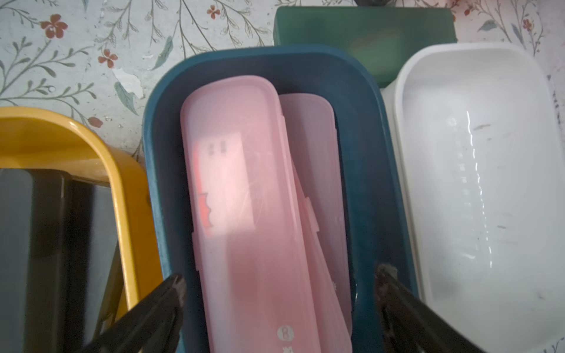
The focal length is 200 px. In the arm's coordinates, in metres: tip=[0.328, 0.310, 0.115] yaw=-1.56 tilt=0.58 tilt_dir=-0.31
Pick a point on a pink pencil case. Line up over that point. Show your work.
Pink pencil case: at (248, 240)
Where the gripper would land: (269, 258)
Gap right in the picture ≈ -0.014 m
Gap up in the picture ≈ 0.010 m
Picture right, in the arm's axes = (cos(yaw), sin(yaw)) = (cos(-1.56), sin(-1.56)) = (0.011, -1.000)
Picture up, in the arm's axes = (-sin(yaw), cos(yaw)) = (1.000, 0.011)
Move = gap right × picture right + gap up × picture up = -0.014 × (0.011, -1.000) + 0.010 × (1.000, 0.011) = (0.010, 0.014) m
Target = tip + move = (0.328, 0.310) + (0.010, 0.014) = (0.338, 0.324) m
Length of the move = √(0.010² + 0.014²) = 0.017 m
Lined up to begin with (within 0.02 m)? 0.017 < 0.02, so yes
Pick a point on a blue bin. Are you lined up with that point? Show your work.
Blue bin: at (318, 70)
Where the gripper would land: (269, 258)
Gap right in the picture ≈ 0.039 m
Gap up in the picture ≈ 0.132 m
Picture right, in the arm's axes = (cos(yaw), sin(yaw)) = (cos(-1.56), sin(-1.56)) = (0.011, -1.000)
Picture up, in the arm's axes = (-sin(yaw), cos(yaw)) = (1.000, 0.011)
Move = gap right × picture right + gap up × picture up = 0.039 × (0.011, -1.000) + 0.132 × (1.000, 0.011) = (0.132, -0.038) m
Target = tip + move = (0.328, 0.310) + (0.132, -0.038) = (0.460, 0.272) m
Length of the move = √(0.132² + (-0.038)²) = 0.137 m
Lined up (within 0.02 m)? 0.137 ≥ 0.02, so no
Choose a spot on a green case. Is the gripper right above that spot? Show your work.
Green case: at (381, 34)
Where the gripper would land: (269, 258)
Gap right in the picture ≈ 0.125 m
Gap up in the picture ≈ 0.198 m
Picture right, in the arm's axes = (cos(yaw), sin(yaw)) = (cos(-1.56), sin(-1.56)) = (0.011, -1.000)
Picture up, in the arm's axes = (-sin(yaw), cos(yaw)) = (1.000, 0.011)
Move = gap right × picture right + gap up × picture up = 0.125 × (0.011, -1.000) + 0.198 × (1.000, 0.011) = (0.199, -0.123) m
Target = tip + move = (0.328, 0.310) + (0.199, -0.123) = (0.527, 0.187) m
Length of the move = √(0.199² + (-0.123)²) = 0.234 m
Lined up (within 0.02 m)? 0.234 ≥ 0.02, so no
